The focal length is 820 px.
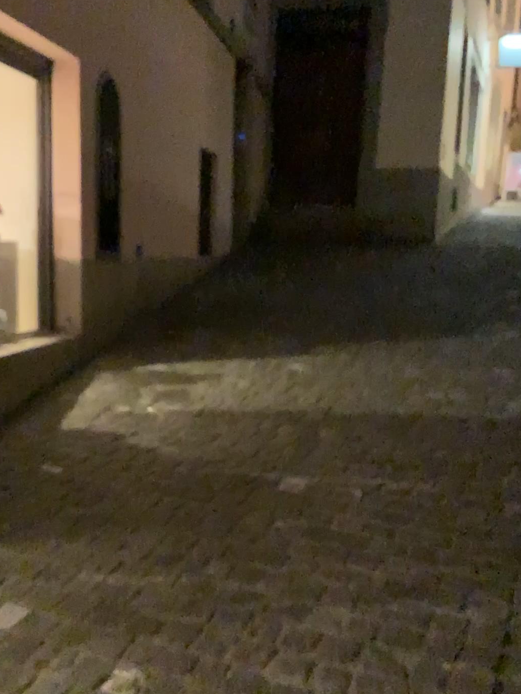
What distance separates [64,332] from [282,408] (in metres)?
1.51

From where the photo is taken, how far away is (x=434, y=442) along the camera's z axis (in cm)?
339

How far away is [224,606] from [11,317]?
2700mm

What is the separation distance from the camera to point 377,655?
2.01 m

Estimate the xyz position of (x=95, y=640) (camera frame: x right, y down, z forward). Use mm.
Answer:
(-415, 738, 2048)

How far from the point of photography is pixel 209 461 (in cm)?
320

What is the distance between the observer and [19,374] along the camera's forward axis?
3884 millimetres

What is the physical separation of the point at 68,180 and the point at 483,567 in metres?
3.24

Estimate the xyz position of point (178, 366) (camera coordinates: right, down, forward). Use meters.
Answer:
(-0.44, 0.11, 4.46)

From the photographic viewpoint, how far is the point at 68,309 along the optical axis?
4694 mm

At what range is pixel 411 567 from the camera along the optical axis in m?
2.42

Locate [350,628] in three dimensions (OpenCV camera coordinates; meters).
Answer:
(0.23, 0.73, 2.12)

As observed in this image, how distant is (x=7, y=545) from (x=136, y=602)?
0.53 metres

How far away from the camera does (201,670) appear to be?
1941 mm

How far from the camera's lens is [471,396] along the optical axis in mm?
3970

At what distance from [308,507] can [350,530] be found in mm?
209

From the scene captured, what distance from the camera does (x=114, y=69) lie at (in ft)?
16.0
